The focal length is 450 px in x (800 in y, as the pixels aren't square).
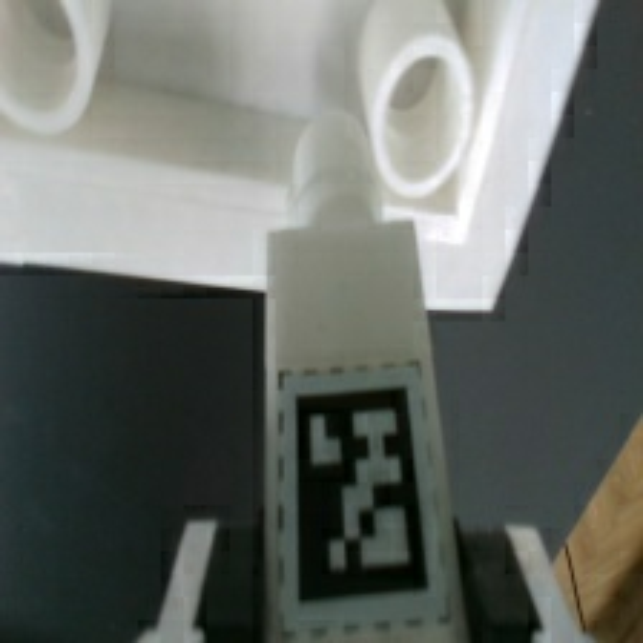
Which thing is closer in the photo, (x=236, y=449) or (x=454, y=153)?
(x=454, y=153)

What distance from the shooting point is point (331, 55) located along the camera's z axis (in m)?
0.160

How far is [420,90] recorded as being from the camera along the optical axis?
6.51 inches

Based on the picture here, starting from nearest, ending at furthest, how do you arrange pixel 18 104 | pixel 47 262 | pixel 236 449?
pixel 18 104 → pixel 47 262 → pixel 236 449

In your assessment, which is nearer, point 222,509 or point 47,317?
point 47,317

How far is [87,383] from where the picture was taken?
0.212m

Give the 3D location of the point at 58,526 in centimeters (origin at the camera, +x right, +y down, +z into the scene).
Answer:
(-14.8, 6.5, 25.1)

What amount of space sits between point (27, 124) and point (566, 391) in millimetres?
263

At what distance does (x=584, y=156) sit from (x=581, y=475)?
0.488 feet

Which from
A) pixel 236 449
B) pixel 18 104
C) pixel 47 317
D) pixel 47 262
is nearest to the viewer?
pixel 18 104

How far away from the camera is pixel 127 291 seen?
0.195 m

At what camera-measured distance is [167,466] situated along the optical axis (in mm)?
242

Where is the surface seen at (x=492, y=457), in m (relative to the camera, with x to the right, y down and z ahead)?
(0.101, 0.048, 0.275)

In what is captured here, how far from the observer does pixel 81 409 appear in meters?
0.218

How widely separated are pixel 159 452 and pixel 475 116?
17.9 centimetres

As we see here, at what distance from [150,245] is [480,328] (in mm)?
158

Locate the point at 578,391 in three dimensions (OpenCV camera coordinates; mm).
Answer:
(144, 24, 260)

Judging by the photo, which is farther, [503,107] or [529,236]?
[529,236]

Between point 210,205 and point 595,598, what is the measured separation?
2.082 meters

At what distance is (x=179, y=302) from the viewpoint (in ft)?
0.657

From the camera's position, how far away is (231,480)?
253 millimetres

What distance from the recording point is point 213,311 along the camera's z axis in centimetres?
20.4

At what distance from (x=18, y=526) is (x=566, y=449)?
319 millimetres
